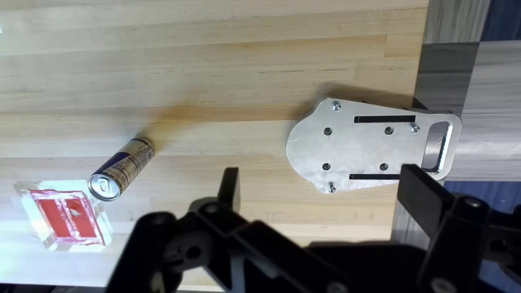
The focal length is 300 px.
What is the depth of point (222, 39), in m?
0.471
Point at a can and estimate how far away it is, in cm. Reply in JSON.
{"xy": [109, 181], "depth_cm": 45.5}
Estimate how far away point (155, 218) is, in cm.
10.7
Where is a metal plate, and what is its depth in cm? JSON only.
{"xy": [364, 149], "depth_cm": 52.2}
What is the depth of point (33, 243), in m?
0.734
